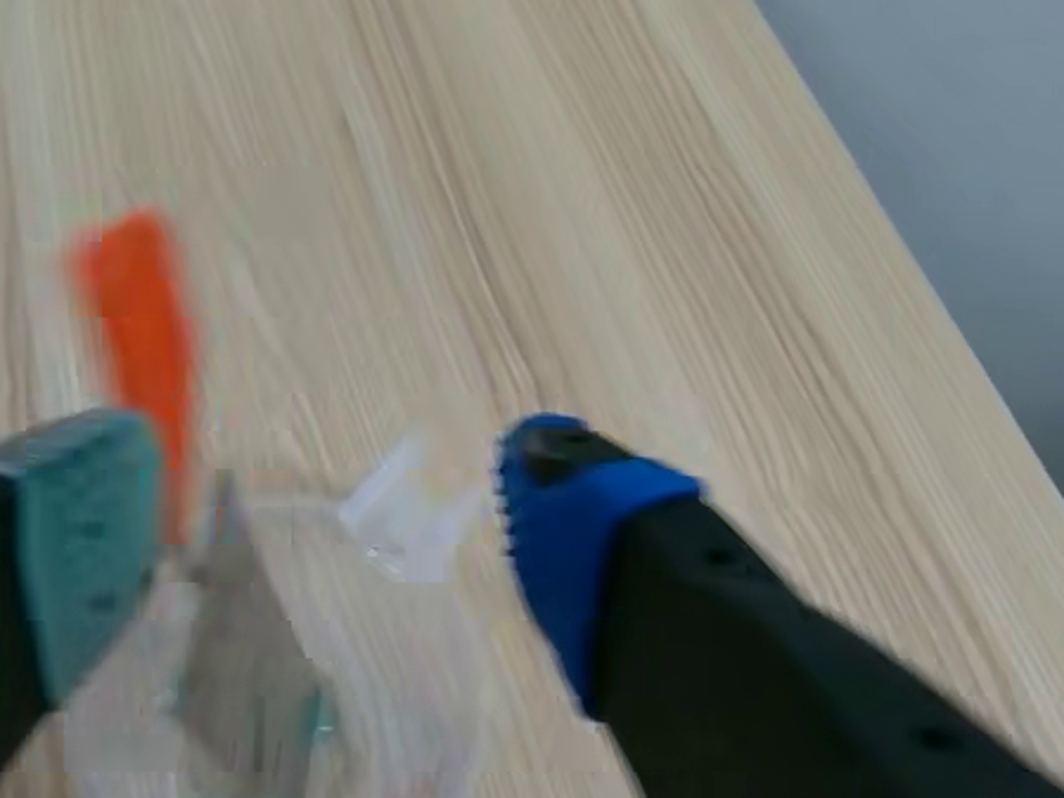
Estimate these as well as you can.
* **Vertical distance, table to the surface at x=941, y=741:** 22.6 cm
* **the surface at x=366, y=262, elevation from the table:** 0.0 cm
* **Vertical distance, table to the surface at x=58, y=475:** 18.0 cm
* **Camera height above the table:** 29.3 cm
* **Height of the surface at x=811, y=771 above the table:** 21.8 cm
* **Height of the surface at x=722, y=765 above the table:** 20.3 cm
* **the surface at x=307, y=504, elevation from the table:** 0.0 cm
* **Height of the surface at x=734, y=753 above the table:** 20.6 cm
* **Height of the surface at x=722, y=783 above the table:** 20.2 cm
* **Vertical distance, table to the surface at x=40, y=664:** 16.9 cm
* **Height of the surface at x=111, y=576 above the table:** 16.0 cm
